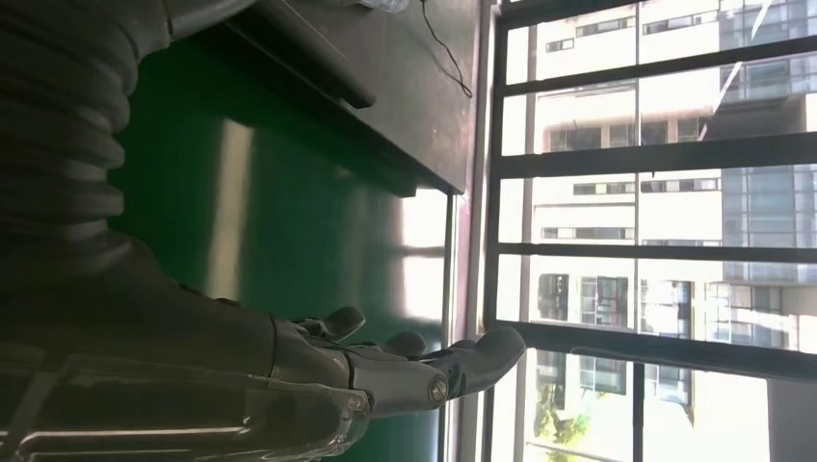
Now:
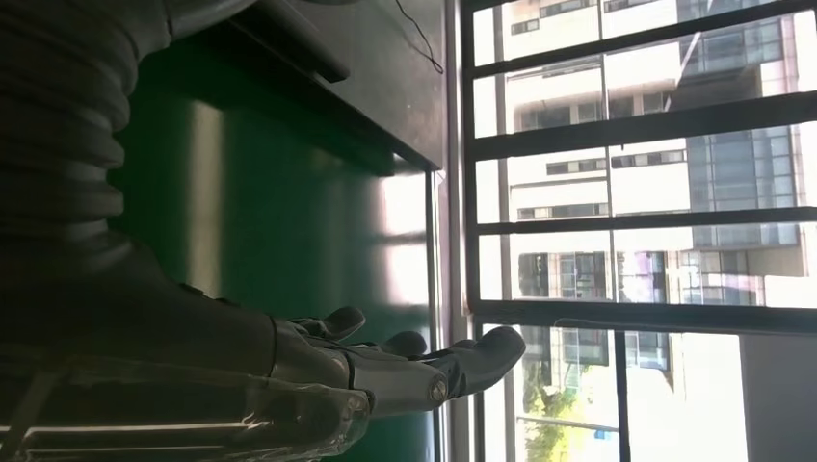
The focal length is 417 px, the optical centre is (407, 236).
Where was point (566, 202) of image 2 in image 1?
[592, 224]
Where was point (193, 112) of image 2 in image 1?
[224, 129]
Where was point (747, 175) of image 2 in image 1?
[785, 208]
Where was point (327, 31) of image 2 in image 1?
[356, 58]
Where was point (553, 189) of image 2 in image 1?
[579, 210]
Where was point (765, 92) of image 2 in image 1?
[808, 126]
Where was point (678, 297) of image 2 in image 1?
[704, 331]
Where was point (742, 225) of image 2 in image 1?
[777, 261]
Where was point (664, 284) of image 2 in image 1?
[689, 316]
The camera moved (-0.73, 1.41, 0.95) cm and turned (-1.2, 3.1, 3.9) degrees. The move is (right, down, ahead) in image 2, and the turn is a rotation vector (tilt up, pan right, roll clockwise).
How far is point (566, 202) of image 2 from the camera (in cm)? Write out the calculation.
In image 1: (592, 224)
Lens distortion: small
With the camera's turn undone = (592, 224) rotated by (1.2, -3.1, -3.9) degrees = (564, 204)
Disparity in x = 564 − 566 = -2 px, too small to triangulate
Depth ≈ 223.8 cm
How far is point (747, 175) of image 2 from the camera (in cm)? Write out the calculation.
In image 1: (785, 208)
Lens distortion: small
With the camera's turn undone = (785, 208) rotated by (1.2, -3.1, -3.9) degrees = (744, 177)
Disparity in x = 744 − 747 = -3 px, too small to triangulate
Depth ≈ 192.6 cm
